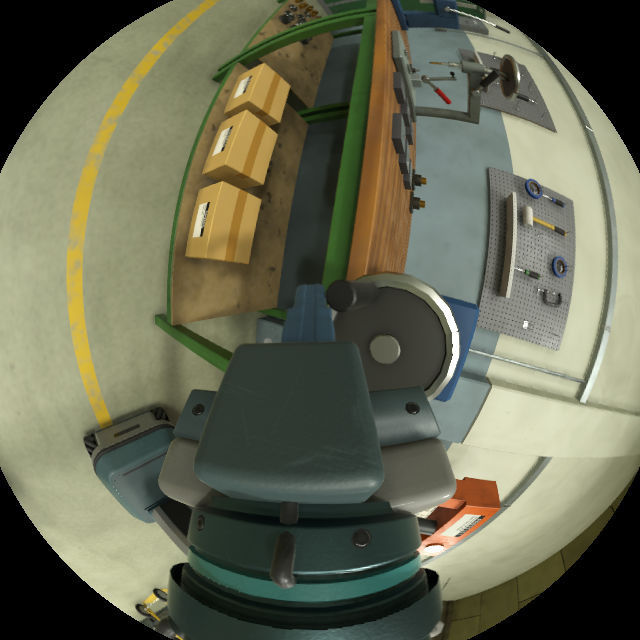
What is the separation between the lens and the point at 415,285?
18.2 cm

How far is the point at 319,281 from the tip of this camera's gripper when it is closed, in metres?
1.113

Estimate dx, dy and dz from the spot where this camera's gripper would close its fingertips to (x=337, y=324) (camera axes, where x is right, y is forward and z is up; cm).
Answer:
(2.6, 6.2, -2.6)

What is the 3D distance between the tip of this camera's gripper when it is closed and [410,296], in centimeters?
9.7

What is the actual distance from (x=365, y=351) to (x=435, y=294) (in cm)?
9.3

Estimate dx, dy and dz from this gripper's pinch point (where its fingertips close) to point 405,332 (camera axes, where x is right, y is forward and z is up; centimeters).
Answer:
(9.1, 3.1, -3.3)

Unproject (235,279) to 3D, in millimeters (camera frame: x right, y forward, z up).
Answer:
(-379, 888, 182)

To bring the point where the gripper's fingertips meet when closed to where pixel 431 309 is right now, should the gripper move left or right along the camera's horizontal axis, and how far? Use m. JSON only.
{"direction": "right", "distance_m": 0.113}

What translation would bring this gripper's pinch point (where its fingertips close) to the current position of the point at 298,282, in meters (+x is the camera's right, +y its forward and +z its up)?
(-0.129, 1.160, 0.217)

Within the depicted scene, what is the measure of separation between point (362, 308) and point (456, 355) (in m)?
0.107

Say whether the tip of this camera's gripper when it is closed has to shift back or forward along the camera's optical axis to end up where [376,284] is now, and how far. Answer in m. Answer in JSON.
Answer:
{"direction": "forward", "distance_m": 0.033}

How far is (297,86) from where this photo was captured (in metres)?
0.711

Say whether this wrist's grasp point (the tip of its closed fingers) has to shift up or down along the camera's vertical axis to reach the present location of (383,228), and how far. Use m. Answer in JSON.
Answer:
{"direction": "up", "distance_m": 0.145}

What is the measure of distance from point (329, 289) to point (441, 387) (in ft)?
0.499

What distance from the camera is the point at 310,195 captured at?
119.8cm

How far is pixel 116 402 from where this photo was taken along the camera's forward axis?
57.4cm

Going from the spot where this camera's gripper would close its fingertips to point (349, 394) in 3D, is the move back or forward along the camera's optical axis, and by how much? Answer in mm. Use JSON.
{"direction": "back", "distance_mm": 130}

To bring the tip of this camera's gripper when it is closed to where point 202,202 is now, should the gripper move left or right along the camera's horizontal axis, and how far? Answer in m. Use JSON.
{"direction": "left", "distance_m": 0.396}

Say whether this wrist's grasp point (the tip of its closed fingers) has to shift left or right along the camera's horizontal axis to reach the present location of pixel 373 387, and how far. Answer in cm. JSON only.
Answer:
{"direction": "right", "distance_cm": 6.6}

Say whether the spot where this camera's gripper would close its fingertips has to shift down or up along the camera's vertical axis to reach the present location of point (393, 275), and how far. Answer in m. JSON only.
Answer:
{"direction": "up", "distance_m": 0.022}
